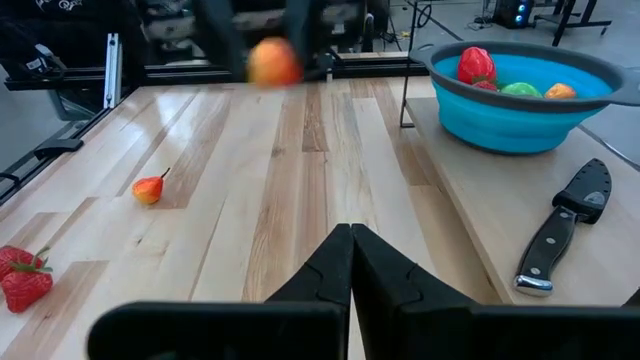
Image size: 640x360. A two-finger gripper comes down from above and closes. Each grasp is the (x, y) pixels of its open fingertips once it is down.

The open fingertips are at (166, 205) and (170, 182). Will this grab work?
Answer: No

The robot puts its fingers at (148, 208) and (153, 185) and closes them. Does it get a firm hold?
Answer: Yes

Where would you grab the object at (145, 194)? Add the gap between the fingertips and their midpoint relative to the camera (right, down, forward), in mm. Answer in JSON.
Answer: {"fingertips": [[124, 200], [177, 185]], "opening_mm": 60, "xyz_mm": [-206, 14, 395]}

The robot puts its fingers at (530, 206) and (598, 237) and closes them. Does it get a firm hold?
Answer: Yes

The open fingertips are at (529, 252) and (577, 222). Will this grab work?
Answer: No

